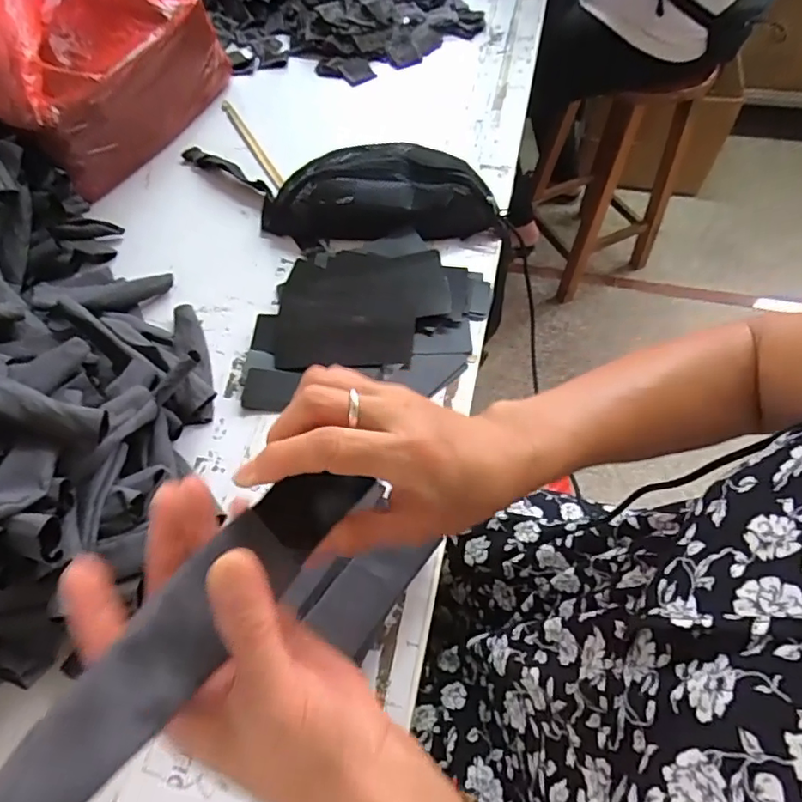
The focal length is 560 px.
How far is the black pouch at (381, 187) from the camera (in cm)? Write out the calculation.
Endpoints: (261, 215), (500, 211)
Real size ≈ 30.3 cm
Size in the image = √((500 − 261)² + (215 − 211)²) = 239 px
Depth = focal length × real size / size in the image = 560 × 30.3 / 239 = 71.0 cm
